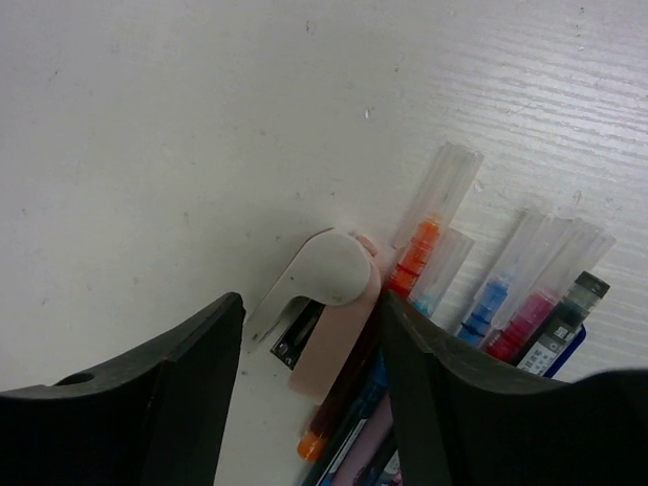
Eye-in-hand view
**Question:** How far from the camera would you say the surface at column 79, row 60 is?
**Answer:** Around 185 mm.

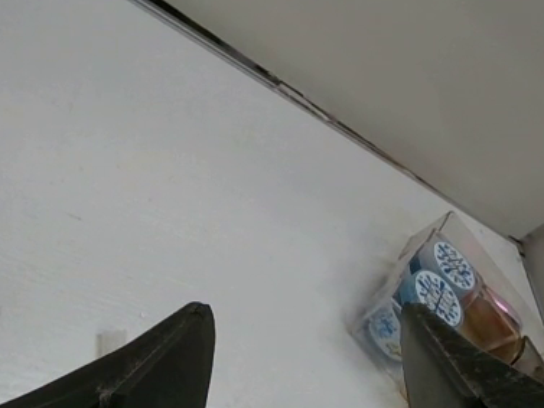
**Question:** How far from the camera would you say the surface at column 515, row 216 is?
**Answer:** Around 927 mm.

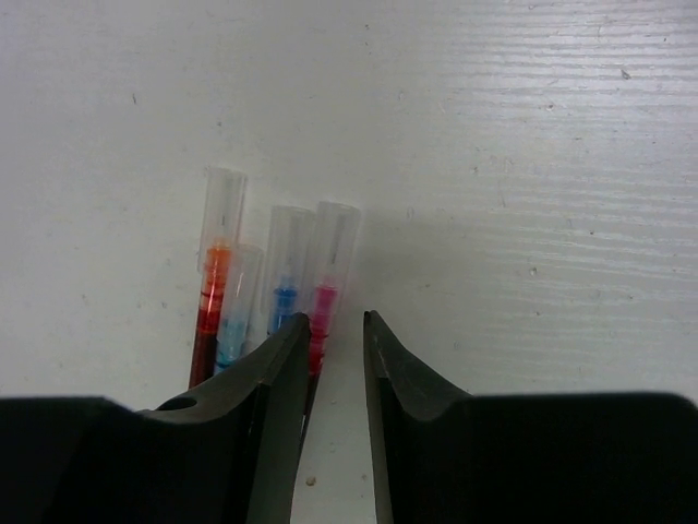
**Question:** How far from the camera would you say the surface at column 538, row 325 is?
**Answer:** Around 149 mm.

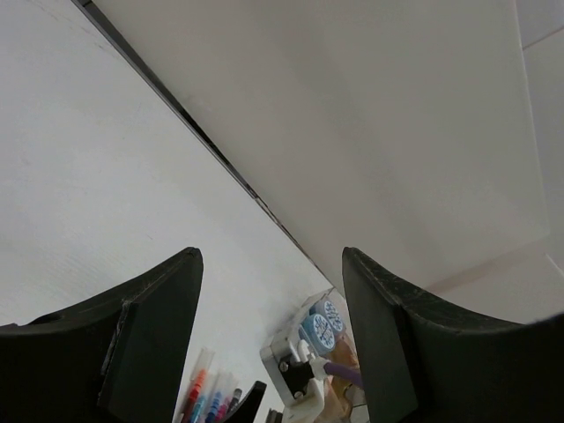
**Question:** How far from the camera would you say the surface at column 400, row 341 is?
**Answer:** Around 75 mm.

